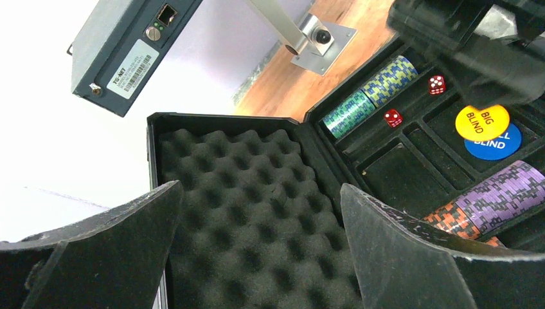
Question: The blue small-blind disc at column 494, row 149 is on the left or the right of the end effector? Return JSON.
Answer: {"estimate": "right"}

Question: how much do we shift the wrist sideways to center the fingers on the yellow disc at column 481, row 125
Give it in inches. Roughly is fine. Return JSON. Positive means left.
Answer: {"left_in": -9}

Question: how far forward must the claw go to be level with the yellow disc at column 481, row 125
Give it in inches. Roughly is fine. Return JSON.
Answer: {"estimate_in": 6}

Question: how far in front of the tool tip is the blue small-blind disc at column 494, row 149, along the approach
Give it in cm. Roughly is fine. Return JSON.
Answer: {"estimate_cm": 11}

